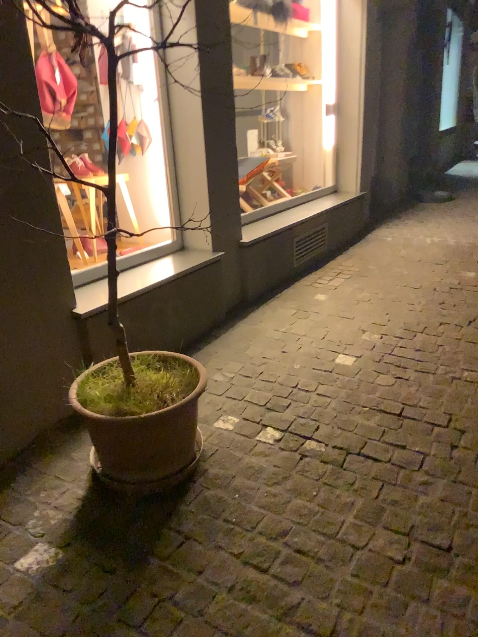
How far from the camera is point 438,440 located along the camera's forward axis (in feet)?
6.88

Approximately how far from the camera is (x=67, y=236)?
289 cm

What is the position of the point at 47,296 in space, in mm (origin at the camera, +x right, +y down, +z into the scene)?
(-786, -64, 2176)

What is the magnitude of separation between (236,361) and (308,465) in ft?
2.96

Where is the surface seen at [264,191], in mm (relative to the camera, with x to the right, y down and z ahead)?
(220, -1016, 4469)

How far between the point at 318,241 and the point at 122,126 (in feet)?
6.26

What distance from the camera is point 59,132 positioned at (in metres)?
2.97

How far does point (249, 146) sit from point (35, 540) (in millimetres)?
3653

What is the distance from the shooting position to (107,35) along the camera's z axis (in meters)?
1.41

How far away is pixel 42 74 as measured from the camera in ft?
9.36

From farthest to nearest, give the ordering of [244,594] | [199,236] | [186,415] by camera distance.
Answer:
[199,236] → [186,415] → [244,594]

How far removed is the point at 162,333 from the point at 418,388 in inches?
51.4

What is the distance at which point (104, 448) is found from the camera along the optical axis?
1.81 m

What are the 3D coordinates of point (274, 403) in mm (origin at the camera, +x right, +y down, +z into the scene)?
(163, 416, 2395)

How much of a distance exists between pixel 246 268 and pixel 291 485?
1.85 meters

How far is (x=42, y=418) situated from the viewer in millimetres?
2221

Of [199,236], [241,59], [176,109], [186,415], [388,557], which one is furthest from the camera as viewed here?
[241,59]

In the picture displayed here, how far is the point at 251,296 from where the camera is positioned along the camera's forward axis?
3584 millimetres

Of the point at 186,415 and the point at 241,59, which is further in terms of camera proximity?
the point at 241,59

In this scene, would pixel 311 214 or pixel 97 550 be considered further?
pixel 311 214

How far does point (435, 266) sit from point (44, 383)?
3078mm

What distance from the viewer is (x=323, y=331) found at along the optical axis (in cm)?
307

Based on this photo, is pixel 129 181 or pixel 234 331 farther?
pixel 129 181
